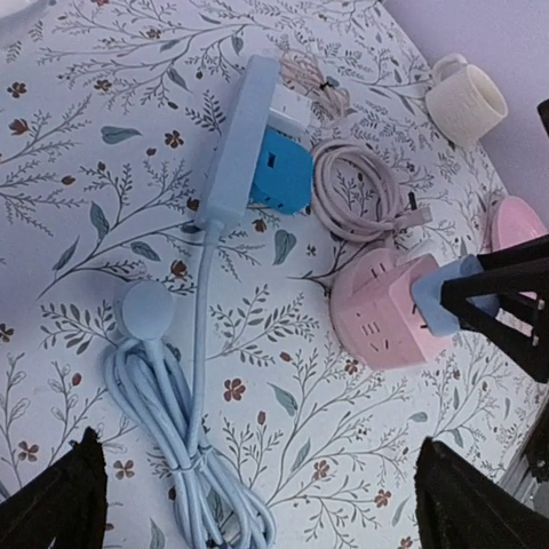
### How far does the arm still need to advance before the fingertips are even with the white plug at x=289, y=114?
Roughly 29.2 centimeters

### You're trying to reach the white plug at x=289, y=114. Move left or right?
Right

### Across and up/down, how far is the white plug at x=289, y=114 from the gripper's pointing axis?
2.5 centimeters right, then 7.0 centimeters up

